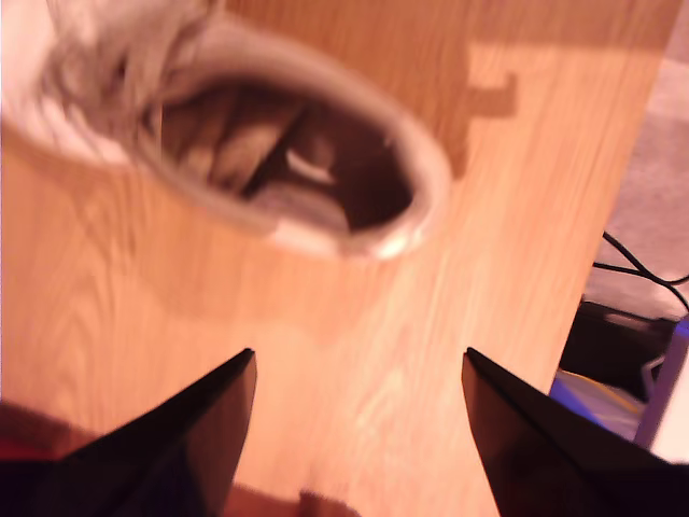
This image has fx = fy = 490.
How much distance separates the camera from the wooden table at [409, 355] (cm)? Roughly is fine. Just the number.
30

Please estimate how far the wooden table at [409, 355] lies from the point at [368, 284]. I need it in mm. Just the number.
50

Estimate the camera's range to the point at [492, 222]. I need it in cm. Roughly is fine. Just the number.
28

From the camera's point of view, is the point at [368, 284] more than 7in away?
yes

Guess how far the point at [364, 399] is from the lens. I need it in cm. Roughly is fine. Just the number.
30

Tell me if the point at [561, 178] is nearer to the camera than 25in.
yes

